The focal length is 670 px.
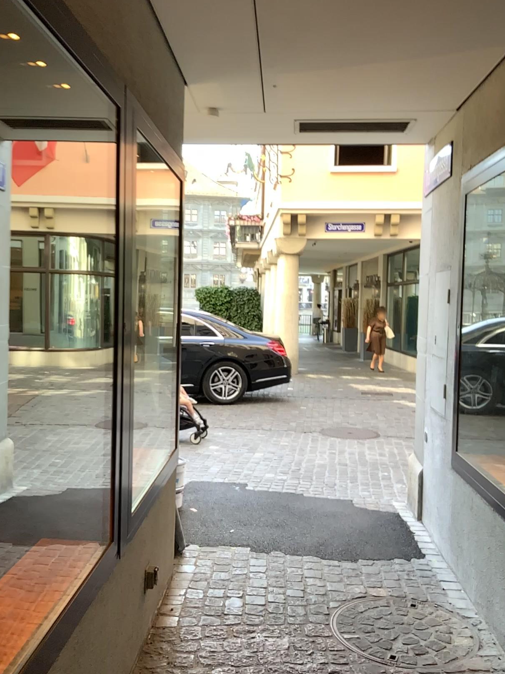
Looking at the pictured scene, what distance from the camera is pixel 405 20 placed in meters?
2.62

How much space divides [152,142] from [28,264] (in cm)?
87

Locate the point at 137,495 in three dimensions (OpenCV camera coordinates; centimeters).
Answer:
(-52, 71, 298)

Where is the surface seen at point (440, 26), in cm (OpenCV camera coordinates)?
(76, -125, 269)

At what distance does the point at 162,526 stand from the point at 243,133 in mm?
2483

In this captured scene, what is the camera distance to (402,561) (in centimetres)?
390

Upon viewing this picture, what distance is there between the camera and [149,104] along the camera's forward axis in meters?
2.67

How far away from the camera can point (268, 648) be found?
2.88 m

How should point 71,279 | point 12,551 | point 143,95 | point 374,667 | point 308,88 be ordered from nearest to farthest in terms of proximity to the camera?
point 12,551
point 71,279
point 143,95
point 374,667
point 308,88

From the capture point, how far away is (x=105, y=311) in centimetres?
226

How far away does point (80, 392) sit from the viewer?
229cm

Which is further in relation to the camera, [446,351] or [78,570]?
[446,351]

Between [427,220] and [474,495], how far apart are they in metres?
2.03

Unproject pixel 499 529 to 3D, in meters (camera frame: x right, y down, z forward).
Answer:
(1.09, 0.85, 2.98)

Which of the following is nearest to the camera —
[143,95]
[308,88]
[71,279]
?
[71,279]

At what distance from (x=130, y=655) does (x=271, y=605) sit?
85 cm

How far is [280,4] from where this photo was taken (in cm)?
250

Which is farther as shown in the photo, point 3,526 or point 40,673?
point 3,526

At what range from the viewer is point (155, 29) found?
2705 mm

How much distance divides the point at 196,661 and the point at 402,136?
3437 mm

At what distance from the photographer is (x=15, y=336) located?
2238mm

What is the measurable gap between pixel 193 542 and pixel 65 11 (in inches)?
126
